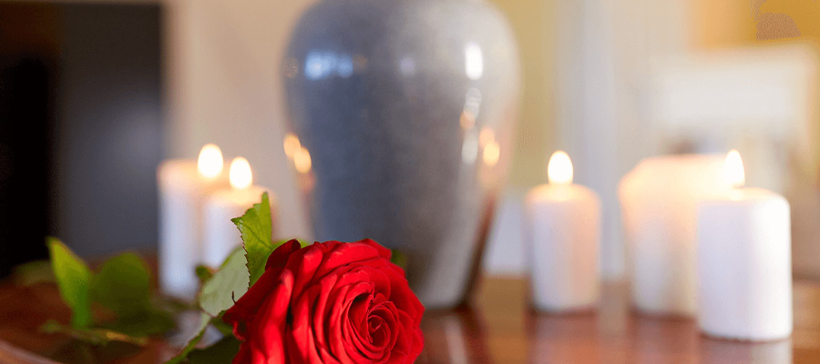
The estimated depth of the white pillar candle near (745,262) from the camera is 20.5 inches.
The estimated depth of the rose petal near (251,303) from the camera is 16.4 inches.
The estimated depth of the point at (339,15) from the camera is 24.7 inches.
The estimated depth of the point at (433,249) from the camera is 25.5 inches.
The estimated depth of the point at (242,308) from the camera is 16.3 inches.
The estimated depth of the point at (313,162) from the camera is 25.8 inches.
